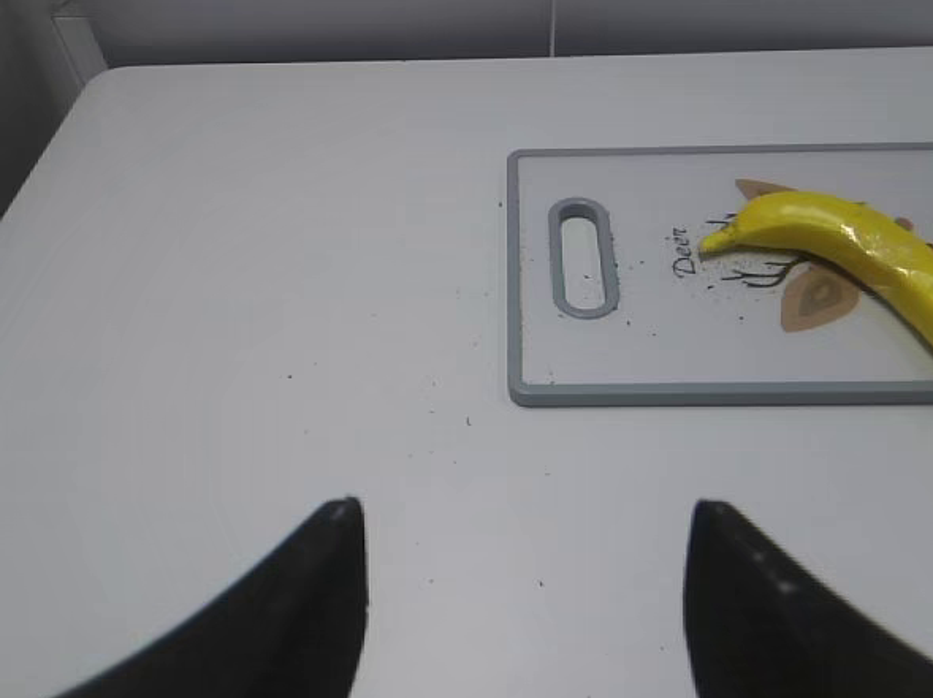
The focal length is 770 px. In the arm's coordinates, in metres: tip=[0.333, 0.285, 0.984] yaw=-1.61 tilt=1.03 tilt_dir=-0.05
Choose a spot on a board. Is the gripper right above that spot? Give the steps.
Board: pixel (632, 366)
Spot straight below the gripper: below the picture
Error right in the picture ~ 0.071 m
Error up in the picture ~ 0.216 m
Picture right, in the arm's axes = (cos(yaw), sin(yaw)) = (cos(-1.61), sin(-1.61)) = (-0.039, -0.999)
Picture up, in the arm's axes = (-sin(yaw), cos(yaw)) = (0.999, -0.039)
Move = error right * picture right + error up * picture up = 0.071 * (-0.039, -0.999) + 0.216 * (0.999, -0.039) = (0.213, -0.079) m
Target = tip + move = (0.333, 0.285) + (0.213, -0.079) = (0.546, 0.206) m
Length of the move = sqrt(0.213**2 + (-0.079)**2) = 0.227 m
Lined up (within 0.02 m)? 0.227 >= 0.02, so no
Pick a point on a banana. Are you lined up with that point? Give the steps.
Banana: pixel (881, 273)
Spot straight below the gripper: below the picture
Error right in the picture ~ 0.214 m
Error up in the picture ~ 0.269 m
Picture right, in the arm's axes = (cos(yaw), sin(yaw)) = (cos(-1.61), sin(-1.61)) = (-0.039, -0.999)
Picture up, in the arm's axes = (-sin(yaw), cos(yaw)) = (0.999, -0.039)
Move = error right * picture right + error up * picture up = 0.214 * (-0.039, -0.999) + 0.269 * (0.999, -0.039) = (0.260, -0.224) m
Target = tip + move = (0.333, 0.285) + (0.260, -0.224) = (0.593, 0.061) m
Length of the move = sqrt(0.260**2 + (-0.224)**2) = 0.343 m
Lined up (within 0.02 m)? 0.343 >= 0.02, so no
